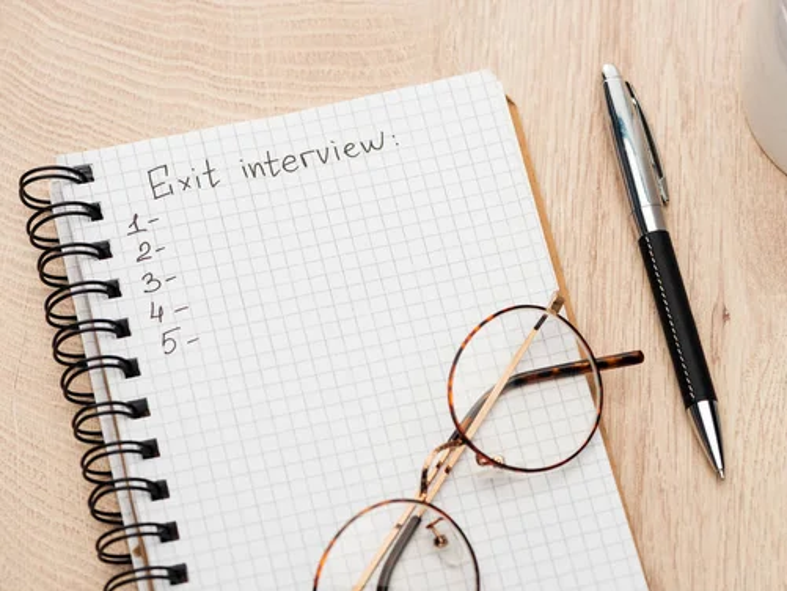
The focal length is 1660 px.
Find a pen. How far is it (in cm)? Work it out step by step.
Position in the image: (662, 258)
Edge pixels: (611, 66), (721, 478)
Apparent size = √((721 − 611)² + (478 − 66)²) = 426 px
Physical size ≈ 13.7 cm
Depth = focal length × physical size / apparent size = 1660 × 13.7 / 426 = 53.4 cm
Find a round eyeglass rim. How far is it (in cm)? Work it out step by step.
Position in the image: (594, 370)
Edge pixels: (523, 472), (527, 304)
Apparent size = √((527 − 523)² + (472 − 304)²) = 168 px
Physical size ≈ 5.2 cm
Depth = focal length × physical size / apparent size = 1660 × 5.2 / 168 = 51.4 cm
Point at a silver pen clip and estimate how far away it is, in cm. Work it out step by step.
Position in the image: (651, 146)
Edge pixels: (630, 84), (666, 203)
Apparent size = √((666 − 630)² + (203 − 84)²) = 124 px
Physical size ≈ 4.1 cm
Depth = focal length × physical size / apparent size = 1660 × 4.1 / 124 = 54.9 cm
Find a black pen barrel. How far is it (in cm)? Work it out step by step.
Position in the image: (677, 318)
Edge pixels: (652, 231), (699, 401)
Apparent size = √((699 − 652)² + (401 − 231)²) = 176 px
Physical size ≈ 5.6 cm
Depth = focal length × physical size / apparent size = 1660 × 5.6 / 176 = 52.8 cm
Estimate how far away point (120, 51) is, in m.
0.561
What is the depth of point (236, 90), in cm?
55.8
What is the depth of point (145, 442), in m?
0.516
